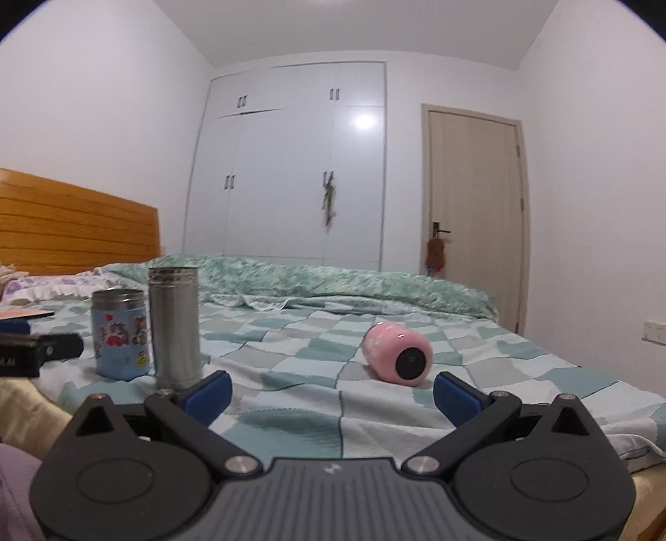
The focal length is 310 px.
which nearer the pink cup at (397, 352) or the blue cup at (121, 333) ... The blue cup.
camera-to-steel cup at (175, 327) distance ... 0.32 m.
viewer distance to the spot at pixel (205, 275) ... 1.33 m.
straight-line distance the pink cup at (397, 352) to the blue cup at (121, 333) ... 0.36 m.
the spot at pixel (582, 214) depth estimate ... 1.45 m.
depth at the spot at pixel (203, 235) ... 2.54 m.
